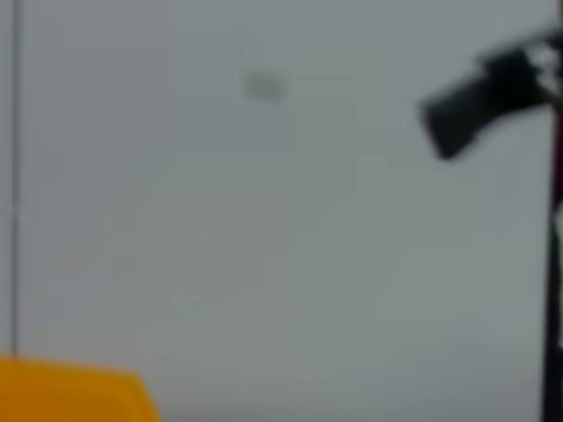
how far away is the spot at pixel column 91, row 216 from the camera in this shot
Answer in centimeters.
89.3 cm.
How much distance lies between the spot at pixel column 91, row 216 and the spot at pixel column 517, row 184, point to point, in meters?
0.314 m.
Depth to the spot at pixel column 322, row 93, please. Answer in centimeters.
86.3 cm.
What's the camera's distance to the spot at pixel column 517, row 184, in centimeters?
85.1 cm.
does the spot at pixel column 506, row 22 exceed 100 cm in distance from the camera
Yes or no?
No.
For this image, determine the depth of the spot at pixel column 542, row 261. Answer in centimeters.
85.3 cm.
